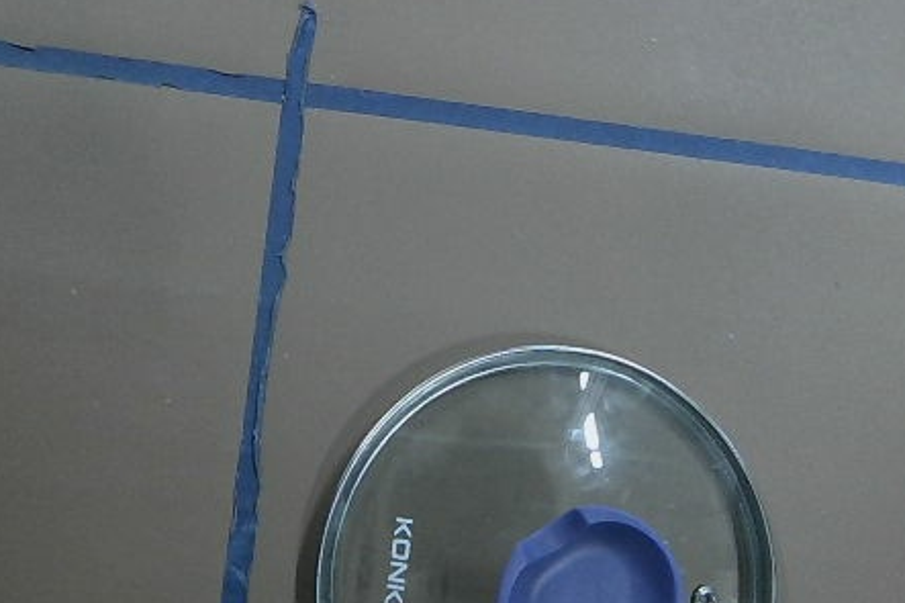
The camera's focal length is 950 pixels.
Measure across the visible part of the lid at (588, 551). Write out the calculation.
True size ≈ 17.2 cm
Edge pixels: (321, 551), (769, 551)
Apparent size = 769 - 321 = 448 px
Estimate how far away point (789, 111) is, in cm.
40.3
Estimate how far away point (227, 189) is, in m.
0.36
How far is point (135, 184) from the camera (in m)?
0.36
